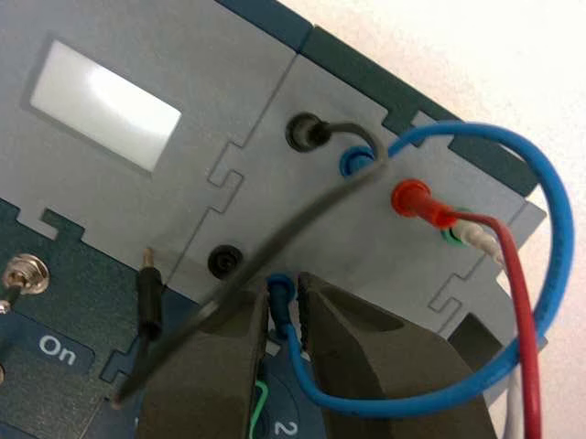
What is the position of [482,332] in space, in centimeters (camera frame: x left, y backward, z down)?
(-7.6, -16.5, 4.6)

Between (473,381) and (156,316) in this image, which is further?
(156,316)

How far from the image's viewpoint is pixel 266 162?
0.139 m

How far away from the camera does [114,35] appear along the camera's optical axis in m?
0.124

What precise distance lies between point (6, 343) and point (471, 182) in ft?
0.643

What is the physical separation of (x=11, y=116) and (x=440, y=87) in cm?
19.2

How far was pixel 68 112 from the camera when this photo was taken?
0.130 m

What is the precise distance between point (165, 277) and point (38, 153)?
65mm

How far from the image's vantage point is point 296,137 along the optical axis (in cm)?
13.6

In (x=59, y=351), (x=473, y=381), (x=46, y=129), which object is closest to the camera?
(x=473, y=381)

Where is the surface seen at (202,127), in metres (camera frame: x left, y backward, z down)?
(0.032, -0.135, -0.032)

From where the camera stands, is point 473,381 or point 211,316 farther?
point 211,316

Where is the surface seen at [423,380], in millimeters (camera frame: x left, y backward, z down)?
(-24, -73, 30)

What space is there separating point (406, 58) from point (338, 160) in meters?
0.092

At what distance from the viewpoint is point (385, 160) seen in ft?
0.456

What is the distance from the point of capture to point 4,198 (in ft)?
0.445

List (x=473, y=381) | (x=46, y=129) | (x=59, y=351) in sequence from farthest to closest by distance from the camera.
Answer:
(x=59, y=351)
(x=46, y=129)
(x=473, y=381)

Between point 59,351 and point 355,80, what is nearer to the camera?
point 355,80

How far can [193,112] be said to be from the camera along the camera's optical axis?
13.3cm

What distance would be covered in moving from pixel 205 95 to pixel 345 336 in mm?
92

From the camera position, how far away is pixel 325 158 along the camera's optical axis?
0.140 meters

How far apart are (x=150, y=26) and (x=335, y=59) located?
0.062 metres

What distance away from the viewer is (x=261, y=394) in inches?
6.42
